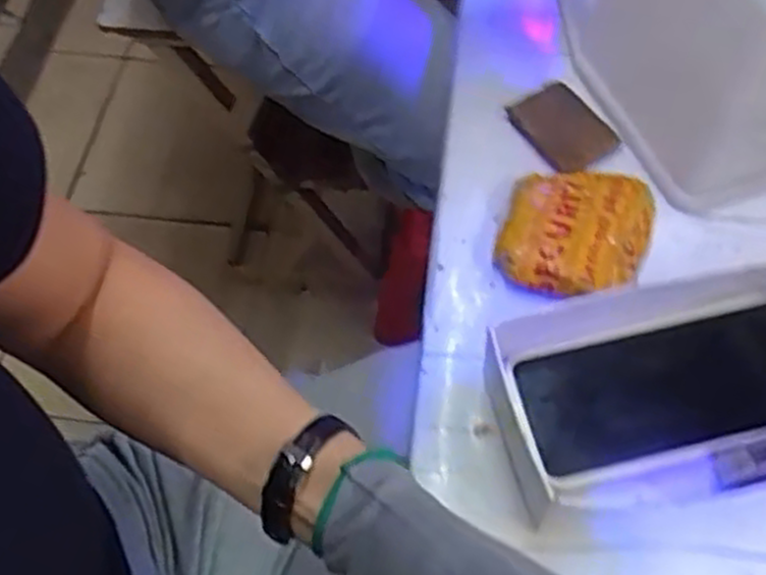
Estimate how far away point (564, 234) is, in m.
0.492
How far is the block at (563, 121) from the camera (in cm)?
55.4
